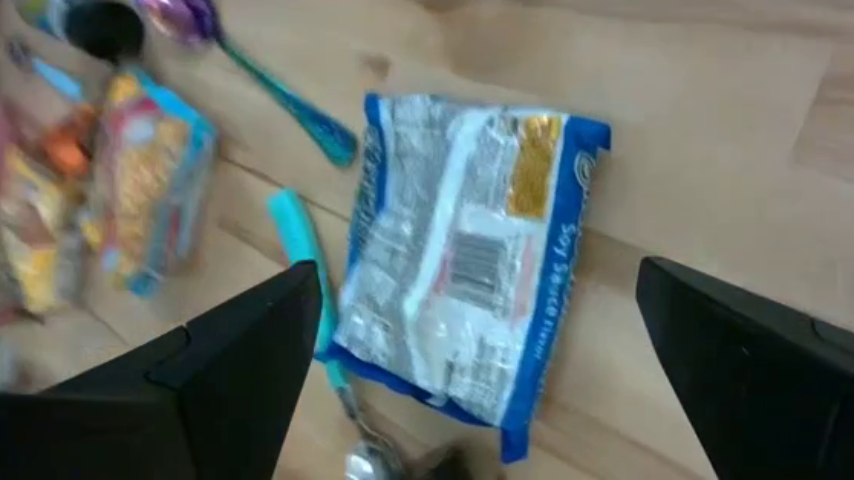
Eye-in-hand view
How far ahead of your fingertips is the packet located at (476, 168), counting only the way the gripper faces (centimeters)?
around 8.6 cm
